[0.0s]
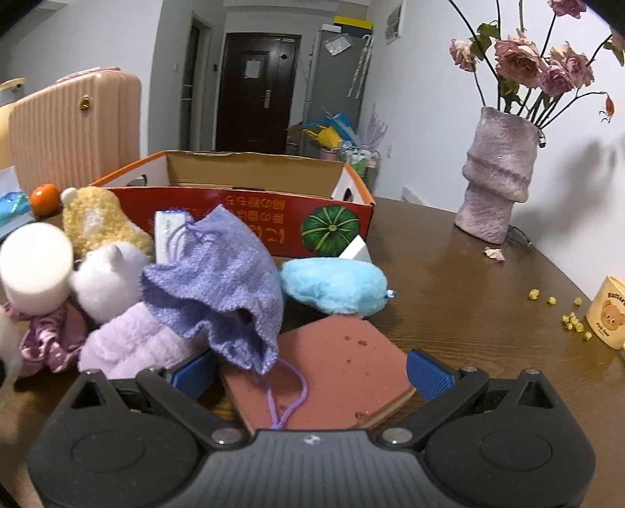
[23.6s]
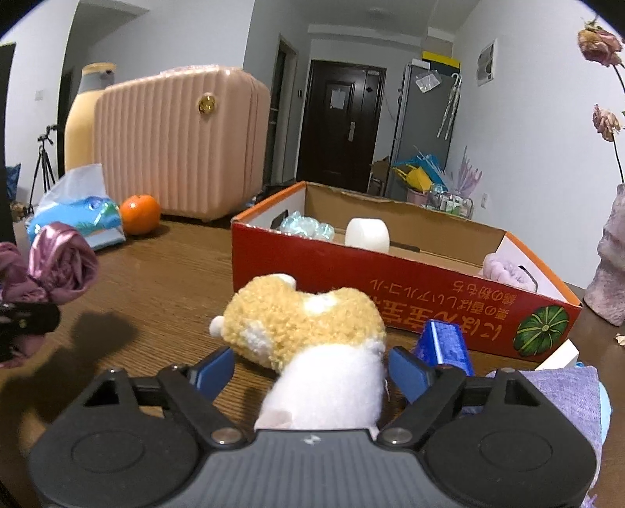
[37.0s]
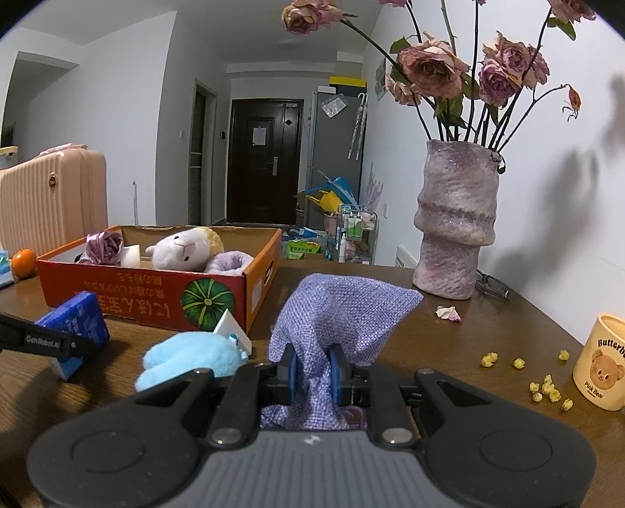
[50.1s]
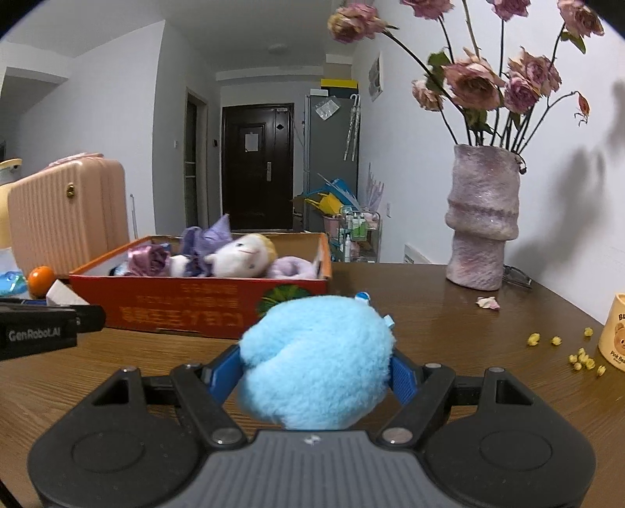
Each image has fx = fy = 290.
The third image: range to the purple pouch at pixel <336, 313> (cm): 15
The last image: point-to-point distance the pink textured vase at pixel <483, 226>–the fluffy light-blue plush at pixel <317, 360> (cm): 40
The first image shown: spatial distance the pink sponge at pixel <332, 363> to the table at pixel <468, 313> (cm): 19
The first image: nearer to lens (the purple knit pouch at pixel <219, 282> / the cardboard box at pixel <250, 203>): purple knit pouch
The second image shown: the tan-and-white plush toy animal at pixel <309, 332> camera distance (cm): 15
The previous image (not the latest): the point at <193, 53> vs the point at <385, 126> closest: point at <385, 126>
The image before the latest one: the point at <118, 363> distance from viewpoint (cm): 22
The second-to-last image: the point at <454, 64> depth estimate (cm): 21
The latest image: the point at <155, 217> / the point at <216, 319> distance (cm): 272
